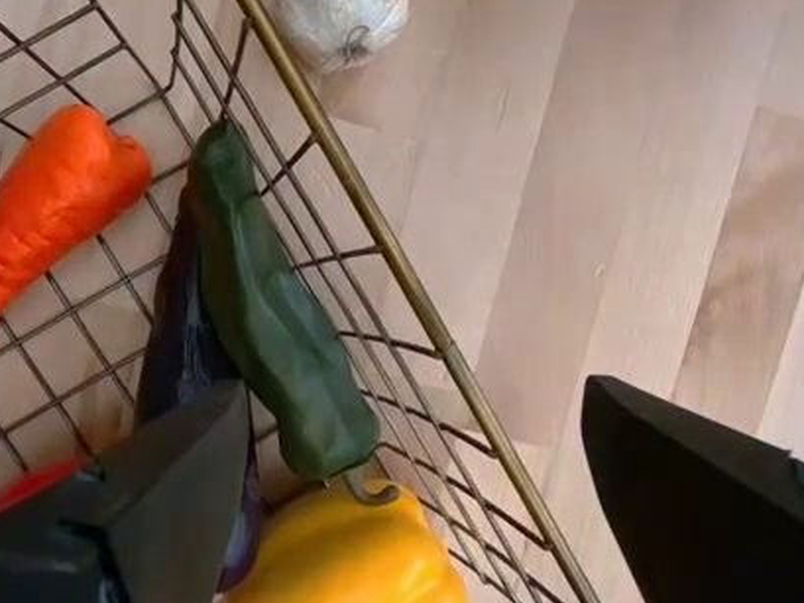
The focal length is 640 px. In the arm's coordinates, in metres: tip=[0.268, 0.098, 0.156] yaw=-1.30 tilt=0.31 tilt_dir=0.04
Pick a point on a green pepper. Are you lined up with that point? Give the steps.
Green pepper: pixel (272, 323)
Where the gripper would land: (360, 336)
Offset right in the picture ≈ -0.030 m
Offset up in the picture ≈ 0.006 m
Picture right, in the arm's axes = (cos(yaw), sin(yaw)) = (cos(-1.30), sin(-1.30)) = (0.267, -0.964)
Picture up, in the arm's axes = (-sin(yaw), cos(yaw)) = (0.964, 0.267)
Move = offset right × picture right + offset up × picture up = -0.030 × (0.267, -0.964) + 0.006 × (0.964, 0.267) = (-0.002, 0.031) m
Target = tip + move = (0.268, 0.098) + (-0.002, 0.031) = (0.266, 0.129) m
Distance to move = √((-0.002)² + 0.031²) = 0.031 m
Lined up (within 0.02 m)? 0.031 ≥ 0.02, so no
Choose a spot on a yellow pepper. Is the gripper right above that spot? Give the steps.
Yellow pepper: pixel (350, 588)
Where the gripper would land: (360, 336)
Offset right in the picture ≈ -0.005 m
Offset up in the picture ≈ -0.081 m
Picture right, in the arm's axes = (cos(yaw), sin(yaw)) = (cos(-1.30), sin(-1.30)) = (0.267, -0.964)
Picture up, in the arm's axes = (-sin(yaw), cos(yaw)) = (0.964, 0.267)
Move = offset right × picture right + offset up × picture up = -0.005 × (0.267, -0.964) + (-0.081) × (0.964, 0.267) = (-0.079, -0.017) m
Target = tip + move = (0.268, 0.098) + (-0.079, -0.017) = (0.189, 0.081) m
Distance to move = √((-0.079)² + (-0.017)²) = 0.081 m
Lined up (within 0.02 m)? 0.081 ≥ 0.02, so no
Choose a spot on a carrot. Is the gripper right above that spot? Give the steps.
Carrot: pixel (81, 173)
Where the gripper would land: (360, 336)
Offset right in the picture ≈ -0.097 m
Offset up in the picture ≈ 0.056 m
Picture right, in the arm's axes = (cos(yaw), sin(yaw)) = (cos(-1.30), sin(-1.30)) = (0.267, -0.964)
Picture up, in the arm's axes = (-sin(yaw), cos(yaw)) = (0.964, 0.267)
Move = offset right × picture right + offset up × picture up = -0.097 × (0.267, -0.964) + 0.056 × (0.964, 0.267) = (0.028, 0.108) m
Target = tip + move = (0.268, 0.098) + (0.028, 0.108) = (0.296, 0.206) m
Distance to move = √(0.028² + 0.108²) = 0.112 m
Lined up (within 0.02 m)? 0.112 ≥ 0.02, so no
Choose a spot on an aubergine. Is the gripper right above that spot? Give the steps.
Aubergine: pixel (189, 366)
Where the gripper would land: (360, 336)
Offset right in the picture ≈ -0.057 m
Offset up in the picture ≈ -0.009 m
Picture right, in the arm's axes = (cos(yaw), sin(yaw)) = (cos(-1.30), sin(-1.30)) = (0.267, -0.964)
Picture up, in the arm's axes = (-sin(yaw), cos(yaw)) = (0.964, 0.267)
Move = offset right × picture right + offset up × picture up = -0.057 × (0.267, -0.964) + (-0.009) × (0.964, 0.267) = (-0.024, 0.053) m
Target = tip + move = (0.268, 0.098) + (-0.024, 0.053) = (0.244, 0.151) m
Distance to move = √((-0.024)² + 0.053²) = 0.058 m
Lined up (within 0.02 m)? 0.058 ≥ 0.02, so no
